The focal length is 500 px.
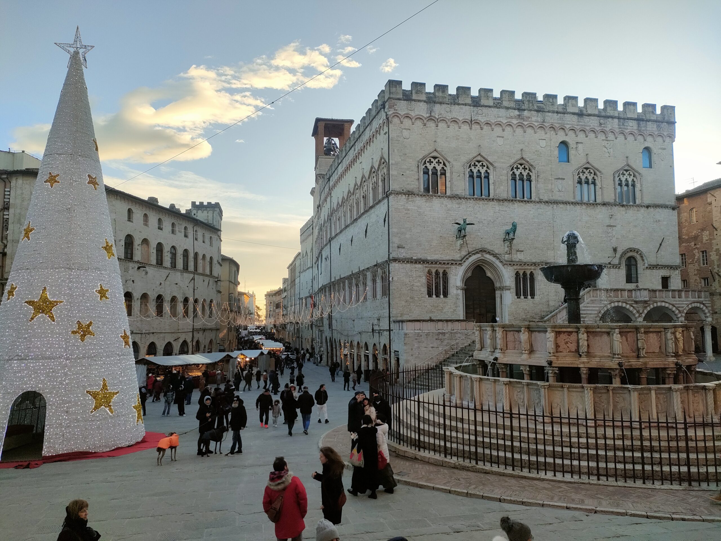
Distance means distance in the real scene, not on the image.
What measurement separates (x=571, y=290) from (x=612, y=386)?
3.99 meters

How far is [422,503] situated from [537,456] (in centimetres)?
257

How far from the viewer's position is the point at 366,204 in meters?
36.1

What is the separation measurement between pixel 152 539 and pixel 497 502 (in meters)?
5.35

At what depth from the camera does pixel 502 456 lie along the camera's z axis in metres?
10.1

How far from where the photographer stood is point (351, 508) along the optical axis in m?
8.14

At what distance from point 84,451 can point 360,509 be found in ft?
24.5

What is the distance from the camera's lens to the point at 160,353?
1468 inches

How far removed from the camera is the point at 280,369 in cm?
3856

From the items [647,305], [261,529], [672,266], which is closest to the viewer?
[261,529]

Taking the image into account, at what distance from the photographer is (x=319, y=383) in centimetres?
3141

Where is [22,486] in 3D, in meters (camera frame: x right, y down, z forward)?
(-6.55, 4.17, 9.70)

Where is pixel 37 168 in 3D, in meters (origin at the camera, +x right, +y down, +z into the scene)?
(-21.97, -6.93, 34.12)

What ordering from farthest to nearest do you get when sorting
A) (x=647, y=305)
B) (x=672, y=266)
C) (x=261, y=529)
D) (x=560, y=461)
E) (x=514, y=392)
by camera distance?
(x=672, y=266)
(x=647, y=305)
(x=514, y=392)
(x=560, y=461)
(x=261, y=529)

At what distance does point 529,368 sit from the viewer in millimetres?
12961

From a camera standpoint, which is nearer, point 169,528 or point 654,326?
point 169,528

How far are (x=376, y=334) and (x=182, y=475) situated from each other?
22650 mm

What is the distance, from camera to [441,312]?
30359 millimetres

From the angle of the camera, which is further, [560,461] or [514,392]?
[514,392]

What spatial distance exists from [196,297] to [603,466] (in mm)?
38588

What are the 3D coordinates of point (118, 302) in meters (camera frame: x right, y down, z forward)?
(-6.38, 0.84, 13.23)

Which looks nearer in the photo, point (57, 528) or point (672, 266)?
point (57, 528)

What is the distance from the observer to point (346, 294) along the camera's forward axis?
138 feet
